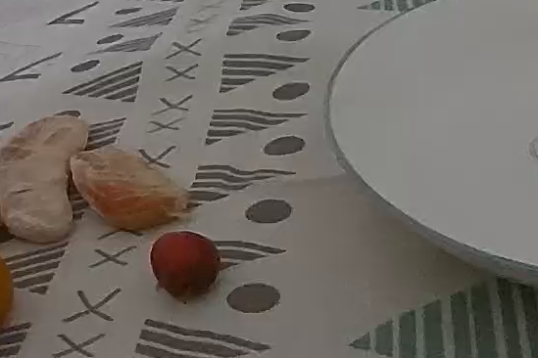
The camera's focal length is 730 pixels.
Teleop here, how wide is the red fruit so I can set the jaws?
25 mm

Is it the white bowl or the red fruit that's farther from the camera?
the white bowl

